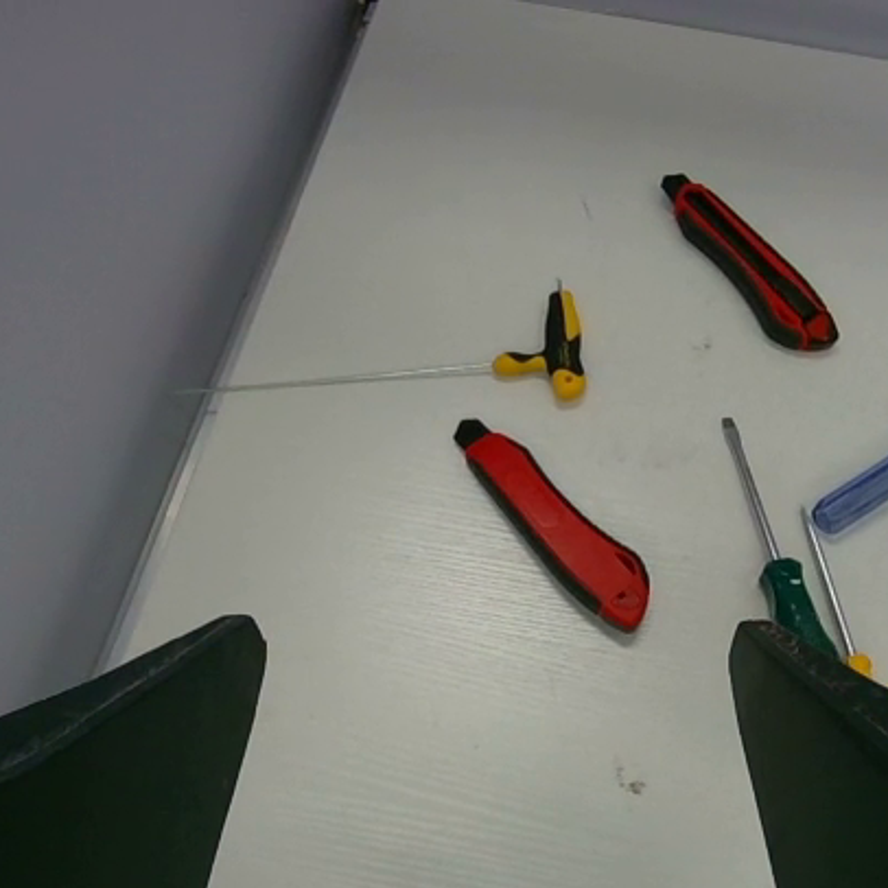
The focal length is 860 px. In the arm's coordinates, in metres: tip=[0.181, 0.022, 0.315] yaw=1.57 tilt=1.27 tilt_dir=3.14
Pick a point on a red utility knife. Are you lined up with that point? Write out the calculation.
Red utility knife: pixel (558, 526)
Going straight down, the gripper lands at: (511, 802)
Error right in the image ~ 0.024 m
Error up in the image ~ 0.144 m
Image right, in the arm's axes = (cos(yaw), sin(yaw)) = (cos(1.57), sin(1.57)) = (0.001, 1.000)
Image up, in the arm's axes = (-sin(yaw), cos(yaw)) = (-1.000, 0.001)
Move = error right * image right + error up * image up = 0.024 * (0.001, 1.000) + 0.144 * (-1.000, 0.001) = (-0.144, 0.024) m
New position = tip + move = (0.181, 0.022) + (-0.144, 0.024) = (0.037, 0.046) m
Length of the move = sqrt((-0.144)**2 + 0.024**2) = 0.146 m
Lined up (within 0.02 m)? 0.146 >= 0.02, so no
